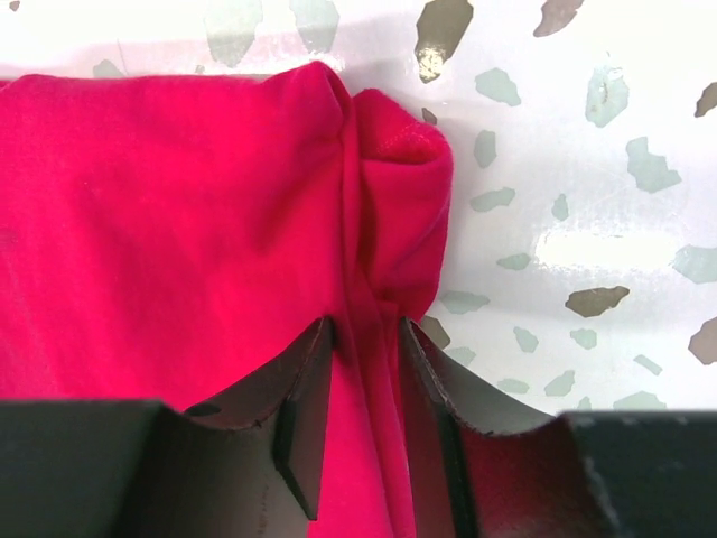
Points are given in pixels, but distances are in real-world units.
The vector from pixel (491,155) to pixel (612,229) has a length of five centimetres.
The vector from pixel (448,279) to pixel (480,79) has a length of seven centimetres.
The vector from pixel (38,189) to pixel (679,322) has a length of twenty-two centimetres.
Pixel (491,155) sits fourteen centimetres from the camera.
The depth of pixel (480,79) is thirteen centimetres.
